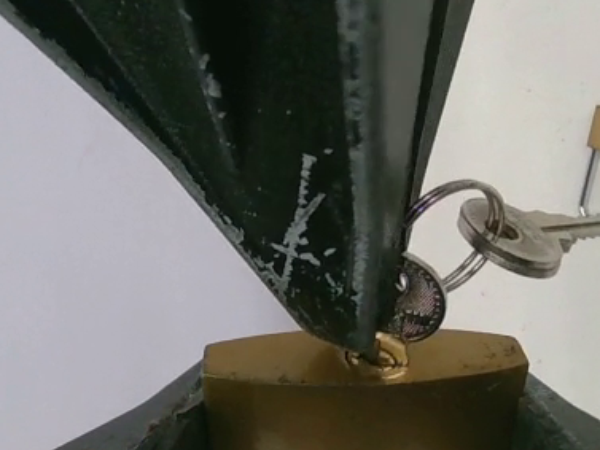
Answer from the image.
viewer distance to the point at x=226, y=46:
78mm
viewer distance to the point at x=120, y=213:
624mm
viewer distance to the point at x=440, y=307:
105mm
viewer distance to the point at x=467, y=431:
103mm
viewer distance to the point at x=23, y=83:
586mm
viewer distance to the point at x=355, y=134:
75mm
